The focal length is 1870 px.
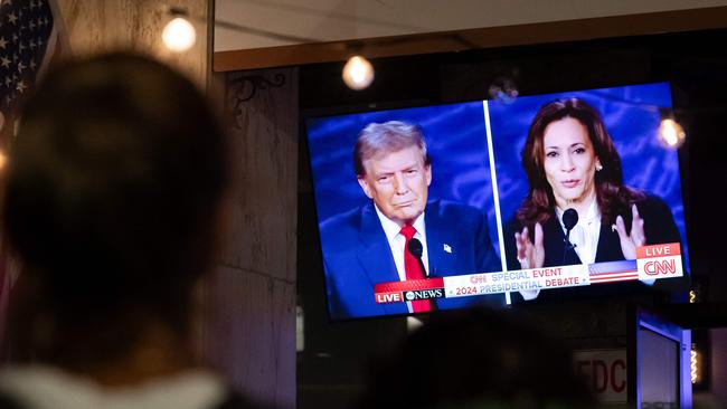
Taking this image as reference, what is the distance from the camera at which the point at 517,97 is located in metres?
8.59

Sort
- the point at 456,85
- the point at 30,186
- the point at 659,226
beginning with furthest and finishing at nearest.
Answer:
the point at 456,85, the point at 659,226, the point at 30,186

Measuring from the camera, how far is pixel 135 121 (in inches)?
45.0

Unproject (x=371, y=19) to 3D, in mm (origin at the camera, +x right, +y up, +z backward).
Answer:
(32, 717, -7238)

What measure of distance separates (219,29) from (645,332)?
2701 mm

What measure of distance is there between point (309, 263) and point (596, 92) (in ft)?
12.1

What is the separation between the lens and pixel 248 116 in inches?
333

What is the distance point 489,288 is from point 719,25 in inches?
88.9

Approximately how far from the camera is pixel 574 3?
694 centimetres

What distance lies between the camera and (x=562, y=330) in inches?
382

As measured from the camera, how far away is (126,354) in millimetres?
1163

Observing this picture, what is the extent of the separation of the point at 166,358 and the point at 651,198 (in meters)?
7.30

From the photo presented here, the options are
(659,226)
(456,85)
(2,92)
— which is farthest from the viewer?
(456,85)

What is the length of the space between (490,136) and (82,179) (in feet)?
24.8

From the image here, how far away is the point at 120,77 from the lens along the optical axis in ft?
3.84

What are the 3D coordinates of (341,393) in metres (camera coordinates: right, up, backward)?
(-0.14, -1.24, -12.20)

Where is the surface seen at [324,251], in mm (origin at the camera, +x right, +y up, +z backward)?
(-186, -229, -9018)

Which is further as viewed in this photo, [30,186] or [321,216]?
[321,216]

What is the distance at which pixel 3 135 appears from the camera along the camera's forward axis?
637cm

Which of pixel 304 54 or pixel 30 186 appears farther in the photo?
pixel 304 54

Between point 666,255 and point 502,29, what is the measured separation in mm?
1810

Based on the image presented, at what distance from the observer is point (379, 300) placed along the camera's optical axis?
29.1 ft

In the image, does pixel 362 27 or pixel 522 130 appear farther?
pixel 522 130
